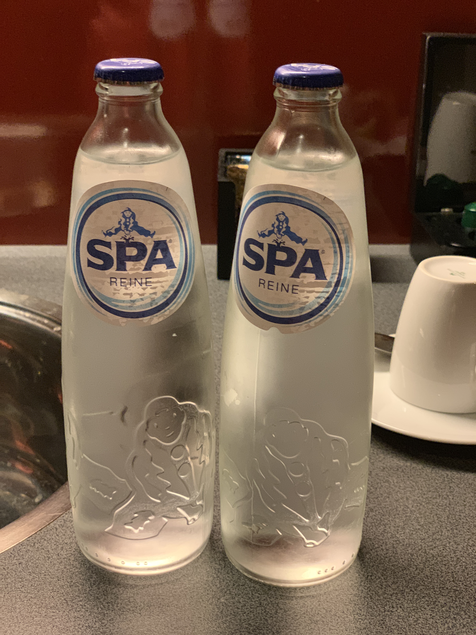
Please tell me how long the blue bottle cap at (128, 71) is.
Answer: approx. 0.028 m
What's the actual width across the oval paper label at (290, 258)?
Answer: approx. 0.061 m
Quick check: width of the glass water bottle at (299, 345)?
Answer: approx. 0.065 m
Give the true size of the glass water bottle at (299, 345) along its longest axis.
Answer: approx. 0.229 m
